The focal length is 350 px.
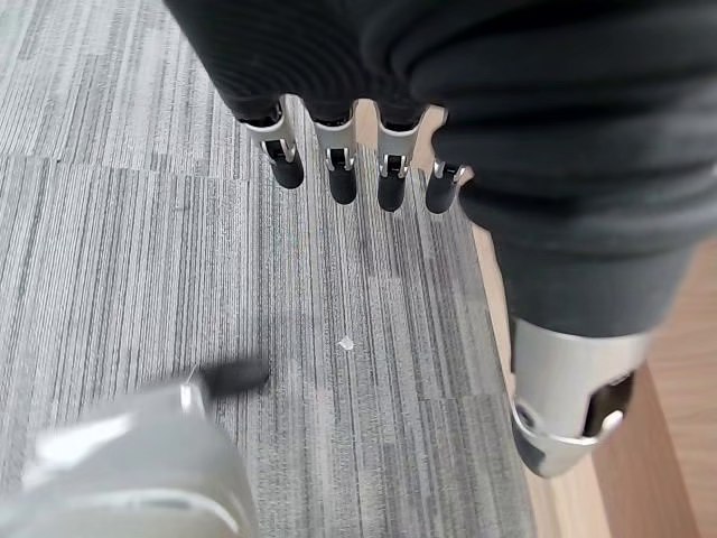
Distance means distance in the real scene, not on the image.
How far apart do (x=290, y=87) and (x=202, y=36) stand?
1.8 cm

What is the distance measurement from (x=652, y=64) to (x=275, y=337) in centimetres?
59.7

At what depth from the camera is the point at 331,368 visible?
611 mm

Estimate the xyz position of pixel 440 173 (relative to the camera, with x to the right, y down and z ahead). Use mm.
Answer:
(32, -50, 153)

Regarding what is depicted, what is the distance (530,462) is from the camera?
9.5 cm

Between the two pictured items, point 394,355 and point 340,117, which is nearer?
point 340,117

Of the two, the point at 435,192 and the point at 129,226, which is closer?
the point at 435,192

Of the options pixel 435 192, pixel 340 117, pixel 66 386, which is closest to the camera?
pixel 340 117

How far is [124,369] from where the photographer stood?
514mm

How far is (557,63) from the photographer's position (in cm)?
4.8

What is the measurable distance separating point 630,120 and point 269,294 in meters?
0.609

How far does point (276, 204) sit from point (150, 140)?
24.7 cm

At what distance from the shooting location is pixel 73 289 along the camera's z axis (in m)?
0.525

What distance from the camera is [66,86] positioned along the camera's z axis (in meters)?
0.624

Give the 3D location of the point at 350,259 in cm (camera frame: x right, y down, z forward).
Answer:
(-3.4, -5.7, 69.0)

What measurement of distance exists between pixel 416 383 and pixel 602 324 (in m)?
0.615

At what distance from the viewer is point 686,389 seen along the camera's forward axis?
69.4 centimetres

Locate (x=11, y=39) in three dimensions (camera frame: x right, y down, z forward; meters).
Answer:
(-0.651, -0.455, 0.621)

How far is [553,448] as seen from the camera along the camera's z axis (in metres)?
0.084

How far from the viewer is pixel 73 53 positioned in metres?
0.646

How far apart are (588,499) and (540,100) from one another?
31.05 inches

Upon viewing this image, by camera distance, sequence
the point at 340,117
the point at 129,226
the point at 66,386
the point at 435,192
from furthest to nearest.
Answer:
the point at 129,226 > the point at 66,386 > the point at 435,192 > the point at 340,117

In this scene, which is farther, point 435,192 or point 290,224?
point 290,224
